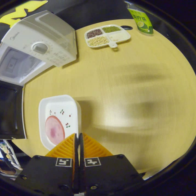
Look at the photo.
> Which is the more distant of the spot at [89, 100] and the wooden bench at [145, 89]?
spot at [89, 100]
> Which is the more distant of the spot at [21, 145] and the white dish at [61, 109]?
spot at [21, 145]
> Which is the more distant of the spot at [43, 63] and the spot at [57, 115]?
spot at [43, 63]
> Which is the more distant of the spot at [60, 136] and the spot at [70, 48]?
spot at [70, 48]
